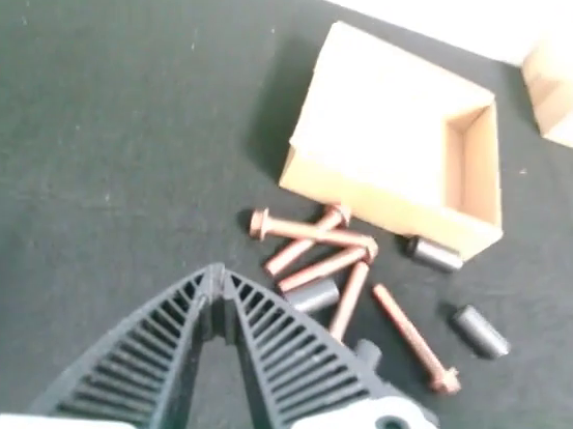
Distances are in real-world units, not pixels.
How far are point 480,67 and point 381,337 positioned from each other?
32.6 centimetres

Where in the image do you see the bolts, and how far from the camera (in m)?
(305, 229), 0.302 m

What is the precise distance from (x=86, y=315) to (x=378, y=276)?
18.1 centimetres

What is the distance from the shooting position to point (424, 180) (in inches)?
14.61

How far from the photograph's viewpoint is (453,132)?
1.351 feet

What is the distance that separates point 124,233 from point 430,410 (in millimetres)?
208

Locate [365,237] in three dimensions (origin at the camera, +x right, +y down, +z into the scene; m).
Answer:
(0.052, 0.016, 0.313)

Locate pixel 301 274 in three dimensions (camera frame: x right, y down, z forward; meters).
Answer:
(0.009, 0.037, 0.291)

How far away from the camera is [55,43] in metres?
0.34

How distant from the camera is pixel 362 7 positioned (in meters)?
0.48

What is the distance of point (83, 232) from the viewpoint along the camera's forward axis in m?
0.27

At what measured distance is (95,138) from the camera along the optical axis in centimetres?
30.7

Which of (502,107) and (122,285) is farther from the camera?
(502,107)

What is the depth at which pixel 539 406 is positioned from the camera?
295 mm

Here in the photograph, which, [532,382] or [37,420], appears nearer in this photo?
[37,420]

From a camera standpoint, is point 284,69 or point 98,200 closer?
point 98,200

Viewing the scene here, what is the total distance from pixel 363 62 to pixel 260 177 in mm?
155

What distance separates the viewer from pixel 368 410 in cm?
7.9
